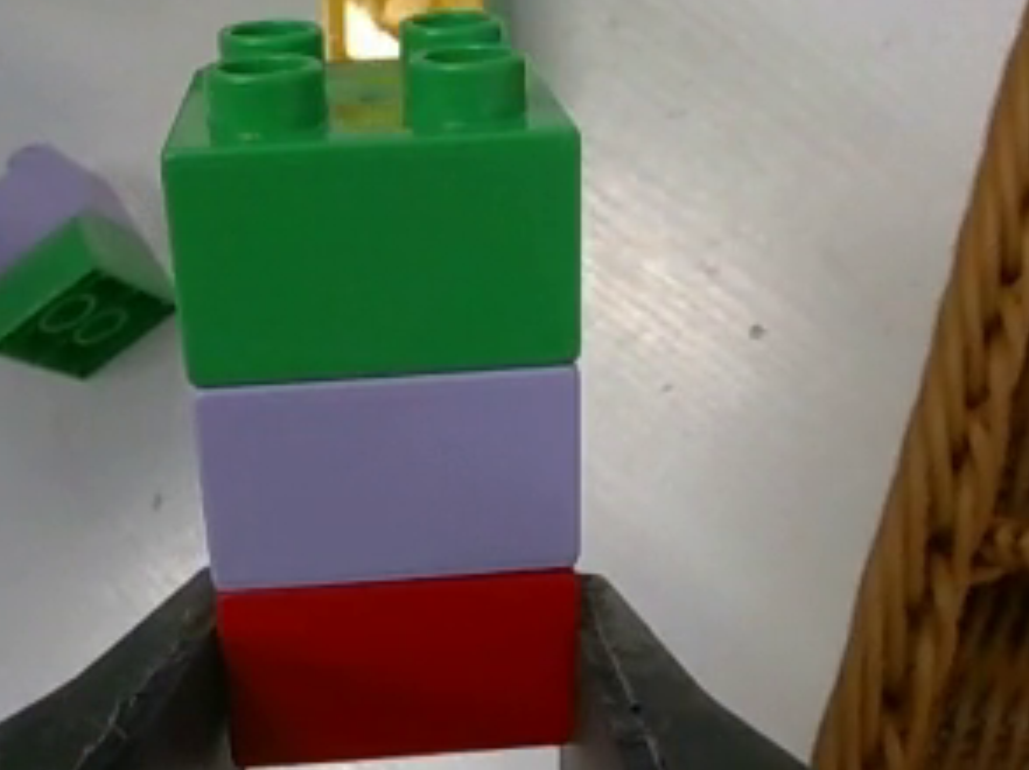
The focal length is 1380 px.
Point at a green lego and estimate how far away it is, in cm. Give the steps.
Position in the image: (376, 215)
Opposite edges: (168, 208), (580, 182)
Apparent size = √((580 − 168)² + (208 − 182)²) = 413 px
Actual size ≈ 3.2 cm
Distance = focal length × actual size / apparent size = 1380 × 3.2 / 413 = 10.7 cm
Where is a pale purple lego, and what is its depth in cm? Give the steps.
Position in the image: (376, 477)
Opposite edges: (204, 490), (578, 466)
Apparent size = √((578 − 204)² + (490 − 466)²) = 375 px
Actual size ≈ 3.2 cm
Distance = focal length × actual size / apparent size = 1380 × 3.2 / 375 = 11.8 cm
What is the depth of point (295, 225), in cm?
10.7
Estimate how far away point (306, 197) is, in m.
0.107
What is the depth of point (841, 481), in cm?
29.1
